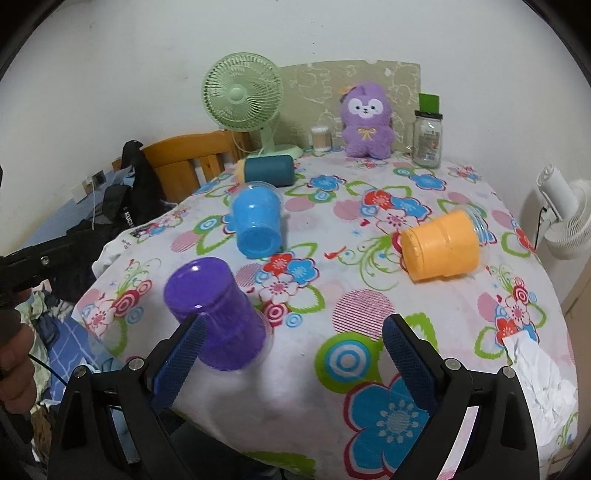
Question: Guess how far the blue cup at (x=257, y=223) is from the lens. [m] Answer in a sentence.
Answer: The blue cup at (x=257, y=223) appears at a camera distance of 0.247 m.

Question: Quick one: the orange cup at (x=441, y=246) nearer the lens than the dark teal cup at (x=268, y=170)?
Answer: yes

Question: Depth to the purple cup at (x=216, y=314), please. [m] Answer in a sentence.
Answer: From the viewpoint of this photo, the purple cup at (x=216, y=314) is 0.133 m away.

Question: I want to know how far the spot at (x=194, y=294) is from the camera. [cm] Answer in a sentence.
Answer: The spot at (x=194, y=294) is at a depth of 13.5 cm.

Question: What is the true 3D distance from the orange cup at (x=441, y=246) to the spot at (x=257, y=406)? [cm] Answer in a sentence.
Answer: Going straight from the orange cup at (x=441, y=246) to the spot at (x=257, y=406) covers 20.9 cm.

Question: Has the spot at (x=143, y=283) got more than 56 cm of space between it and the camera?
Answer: no

